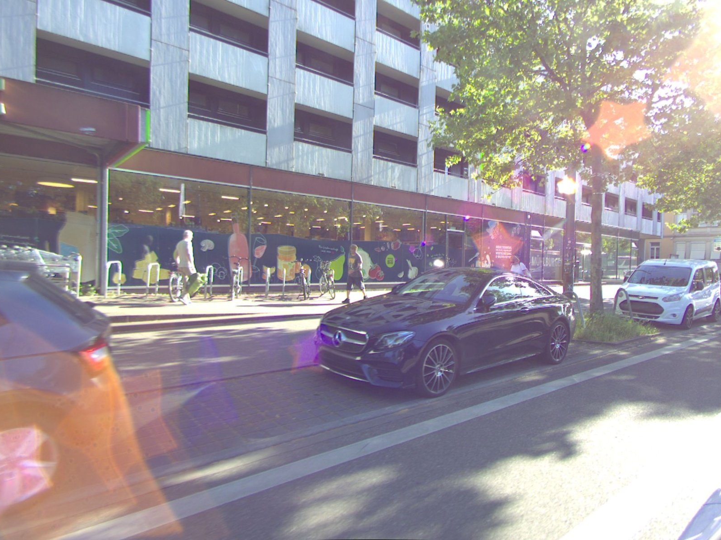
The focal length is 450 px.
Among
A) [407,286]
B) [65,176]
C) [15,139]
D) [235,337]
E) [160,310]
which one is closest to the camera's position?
[407,286]

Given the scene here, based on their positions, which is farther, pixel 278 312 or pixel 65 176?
pixel 65 176

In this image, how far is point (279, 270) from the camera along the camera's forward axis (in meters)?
14.8

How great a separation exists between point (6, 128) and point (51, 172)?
4431 mm

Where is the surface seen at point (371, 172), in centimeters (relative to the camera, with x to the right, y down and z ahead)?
(47, -416, 1975)

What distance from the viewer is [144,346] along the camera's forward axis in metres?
7.08

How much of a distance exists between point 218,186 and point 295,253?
10.5ft

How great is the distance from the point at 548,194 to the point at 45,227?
27338 mm

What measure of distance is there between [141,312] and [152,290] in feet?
12.0

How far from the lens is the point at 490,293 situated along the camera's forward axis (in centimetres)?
578

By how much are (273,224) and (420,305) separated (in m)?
23.4

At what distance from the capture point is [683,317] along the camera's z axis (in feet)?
36.8

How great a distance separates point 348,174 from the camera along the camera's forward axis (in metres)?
19.0

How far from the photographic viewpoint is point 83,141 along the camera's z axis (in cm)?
911

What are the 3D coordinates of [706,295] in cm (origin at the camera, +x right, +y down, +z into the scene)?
(958, 69, 1209)

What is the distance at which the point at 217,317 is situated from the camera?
9625 mm

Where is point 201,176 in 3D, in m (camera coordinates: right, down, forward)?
(-4.61, -2.63, 13.10)

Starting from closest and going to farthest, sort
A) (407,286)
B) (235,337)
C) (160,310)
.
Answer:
(407,286), (235,337), (160,310)

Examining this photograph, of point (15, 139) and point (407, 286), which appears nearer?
point (407, 286)

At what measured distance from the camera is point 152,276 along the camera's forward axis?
40.6 feet

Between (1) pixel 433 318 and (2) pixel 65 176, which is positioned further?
(2) pixel 65 176

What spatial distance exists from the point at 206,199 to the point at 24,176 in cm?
566

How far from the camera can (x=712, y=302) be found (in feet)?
40.8
